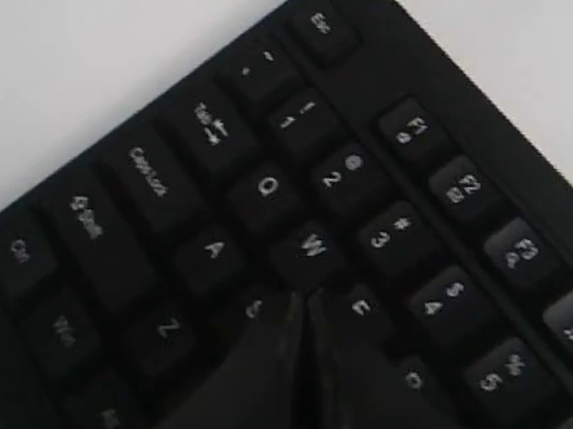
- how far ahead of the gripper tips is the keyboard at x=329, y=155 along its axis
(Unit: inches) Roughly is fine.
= 2
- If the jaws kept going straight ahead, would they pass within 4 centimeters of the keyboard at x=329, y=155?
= yep
